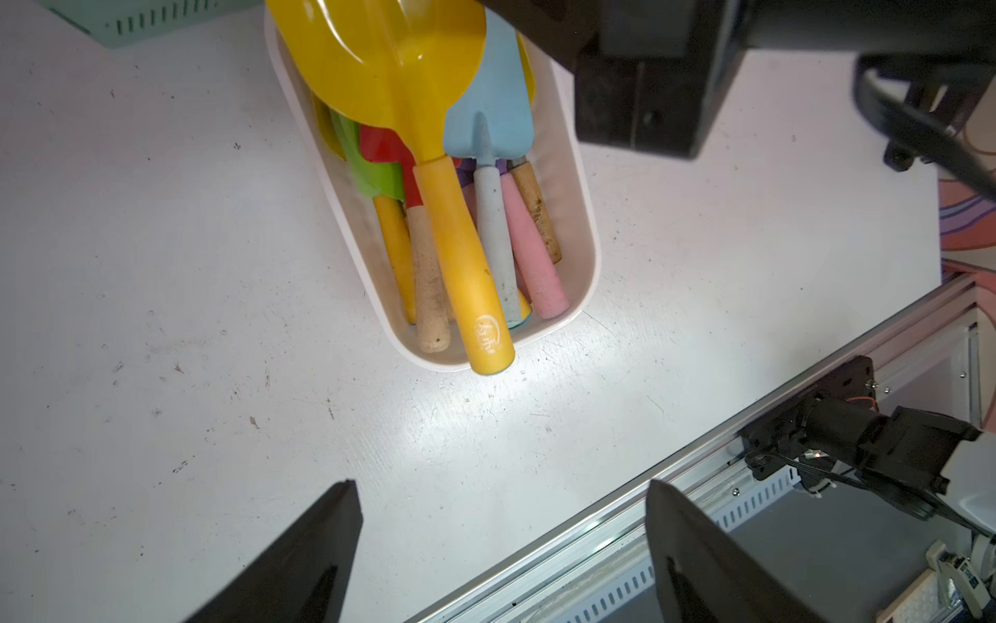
Operator: Is the storage box at (555, 157) left or right of the gripper, and by how much? Answer in a sentence.
Robot: With respect to the gripper tips, the lateral displacement of the storage box at (555, 157) is 0.042 m to the right.
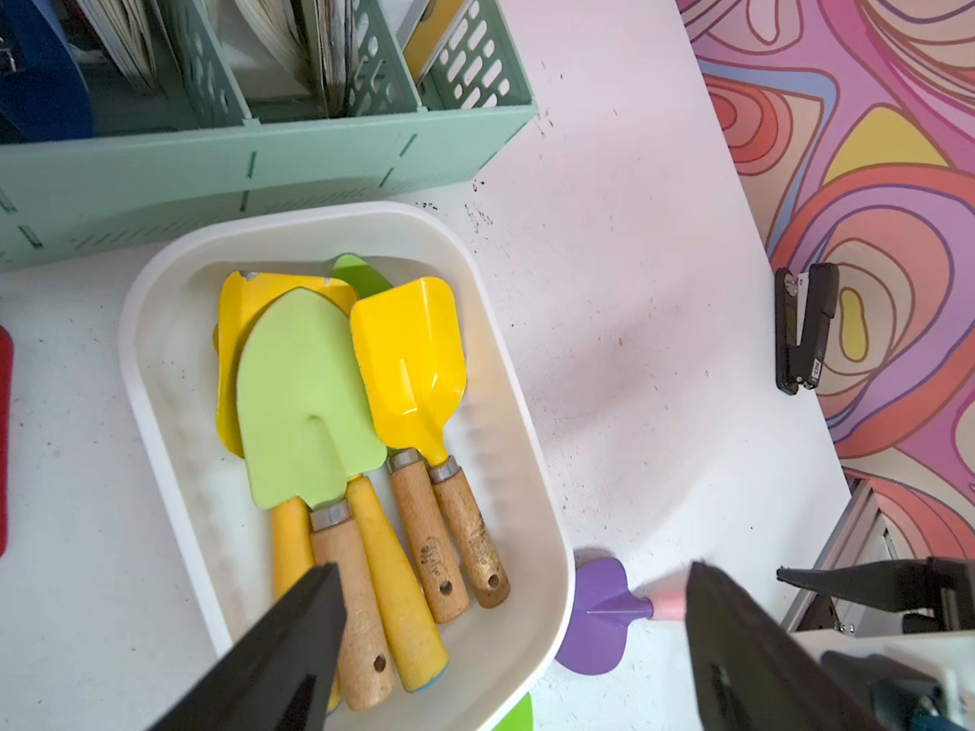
Operator: Is the yellow shovel at (401, 321) left or right of the gripper, and by how much? Answer in a sentence.
Robot: With respect to the gripper tips, the lateral displacement of the yellow shovel at (401, 321) is 0.062 m to the left.
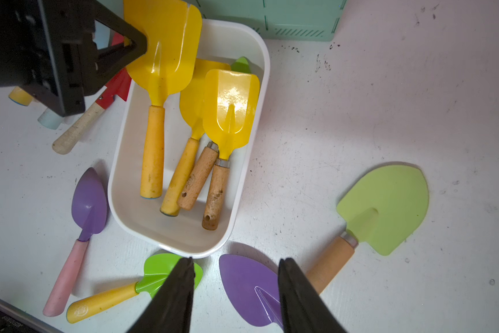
Operator: Is the yellow plastic shovel at (231, 97) left or right of the gripper, and by how much? Answer in a sentence.
Robot: With respect to the gripper tips, the lateral displacement of the yellow plastic shovel at (231, 97) is 0.014 m to the left.
